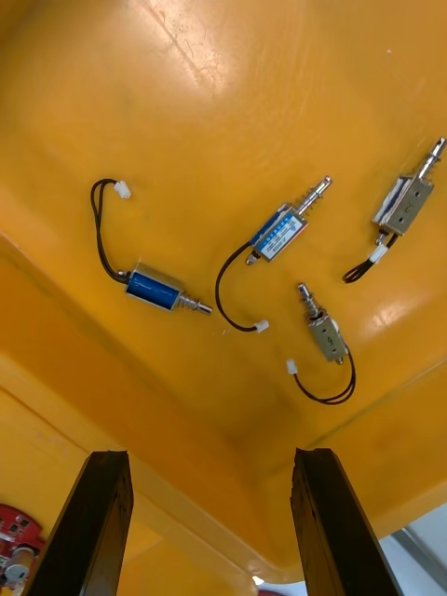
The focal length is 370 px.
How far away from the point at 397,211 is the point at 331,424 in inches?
6.11

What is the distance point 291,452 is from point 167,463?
0.113 metres

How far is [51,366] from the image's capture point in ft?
0.571

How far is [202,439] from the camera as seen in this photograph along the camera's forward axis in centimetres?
24.1

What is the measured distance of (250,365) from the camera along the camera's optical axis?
0.240 meters

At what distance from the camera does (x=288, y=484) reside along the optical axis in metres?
0.260

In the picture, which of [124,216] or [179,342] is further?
[179,342]

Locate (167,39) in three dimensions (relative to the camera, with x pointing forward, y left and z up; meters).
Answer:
(0.171, 0.022, 0.118)

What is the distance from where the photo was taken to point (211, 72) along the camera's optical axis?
0.177 meters

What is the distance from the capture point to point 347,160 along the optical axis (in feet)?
0.642

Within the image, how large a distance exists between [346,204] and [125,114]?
127 mm

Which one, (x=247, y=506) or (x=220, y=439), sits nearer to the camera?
(x=247, y=506)

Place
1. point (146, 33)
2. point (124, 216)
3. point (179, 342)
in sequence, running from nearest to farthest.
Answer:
point (146, 33), point (124, 216), point (179, 342)

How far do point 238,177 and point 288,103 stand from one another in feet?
0.143

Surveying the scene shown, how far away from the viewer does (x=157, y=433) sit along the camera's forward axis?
20.7 cm

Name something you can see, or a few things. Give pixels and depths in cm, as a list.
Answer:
- yellow bin [232, 75]: 17.8 cm

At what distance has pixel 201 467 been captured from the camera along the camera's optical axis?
220mm

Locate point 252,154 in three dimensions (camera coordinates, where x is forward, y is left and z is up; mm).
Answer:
(192, -20, 71)
